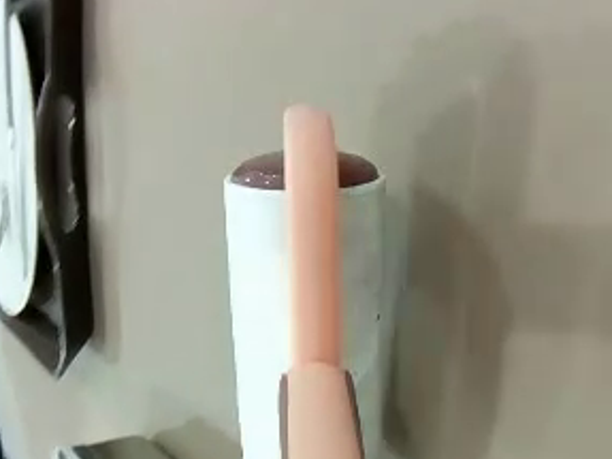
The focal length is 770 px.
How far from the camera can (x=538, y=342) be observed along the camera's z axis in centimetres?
19.7

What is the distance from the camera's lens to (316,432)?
0.143 metres

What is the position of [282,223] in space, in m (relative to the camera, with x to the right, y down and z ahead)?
(-0.006, -0.002, 0.184)

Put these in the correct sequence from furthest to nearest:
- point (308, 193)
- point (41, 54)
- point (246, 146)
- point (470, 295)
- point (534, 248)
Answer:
point (41, 54)
point (246, 146)
point (470, 295)
point (534, 248)
point (308, 193)

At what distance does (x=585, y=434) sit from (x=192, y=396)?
0.778ft

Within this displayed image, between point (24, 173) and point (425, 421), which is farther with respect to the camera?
point (24, 173)

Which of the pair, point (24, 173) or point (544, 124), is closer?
point (544, 124)

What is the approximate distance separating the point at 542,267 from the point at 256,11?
0.163 meters

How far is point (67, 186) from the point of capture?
1.592 feet

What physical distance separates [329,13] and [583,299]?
0.134 metres

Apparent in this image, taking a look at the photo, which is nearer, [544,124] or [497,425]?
[544,124]

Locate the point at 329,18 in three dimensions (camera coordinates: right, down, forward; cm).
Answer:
(0.7, -7.3, 26.0)

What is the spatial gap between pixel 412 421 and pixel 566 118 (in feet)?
0.367

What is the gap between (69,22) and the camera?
458 millimetres

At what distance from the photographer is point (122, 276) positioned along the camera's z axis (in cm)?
44.5

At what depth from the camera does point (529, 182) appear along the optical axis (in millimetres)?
196

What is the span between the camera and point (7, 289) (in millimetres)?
637

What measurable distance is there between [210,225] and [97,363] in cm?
21.3

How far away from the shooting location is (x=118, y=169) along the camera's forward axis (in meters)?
0.436

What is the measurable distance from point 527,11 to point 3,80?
49.3 centimetres

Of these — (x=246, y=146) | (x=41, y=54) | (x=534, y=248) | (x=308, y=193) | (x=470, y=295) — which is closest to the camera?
(x=308, y=193)

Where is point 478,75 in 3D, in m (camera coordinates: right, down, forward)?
(0.047, -0.043, 0.208)

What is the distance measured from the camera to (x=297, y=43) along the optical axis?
0.911 ft
